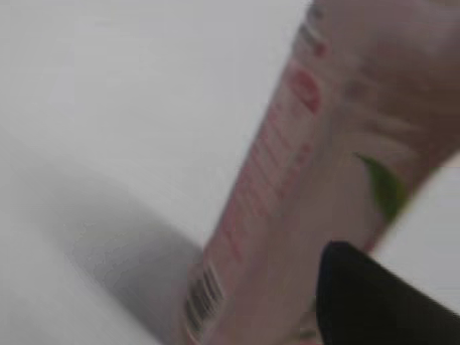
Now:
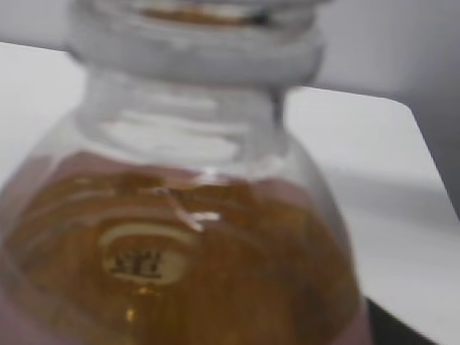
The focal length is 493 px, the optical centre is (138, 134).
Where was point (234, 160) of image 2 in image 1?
hidden
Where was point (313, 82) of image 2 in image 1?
out of view
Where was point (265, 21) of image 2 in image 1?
out of view
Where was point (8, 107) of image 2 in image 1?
[205, 7]
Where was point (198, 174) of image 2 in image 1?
hidden
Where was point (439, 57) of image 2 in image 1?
out of view
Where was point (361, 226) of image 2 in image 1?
out of view
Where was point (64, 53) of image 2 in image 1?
out of view
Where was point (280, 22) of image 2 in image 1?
out of view
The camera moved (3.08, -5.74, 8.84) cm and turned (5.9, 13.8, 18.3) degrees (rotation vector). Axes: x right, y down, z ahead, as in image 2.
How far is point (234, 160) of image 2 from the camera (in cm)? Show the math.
Same point in image 1: hidden, so can't triangulate
Depth ≈ 43.4 cm
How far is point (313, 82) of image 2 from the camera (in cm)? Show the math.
Same point in image 1: out of view, so can't triangulate
Depth ≈ 62.5 cm
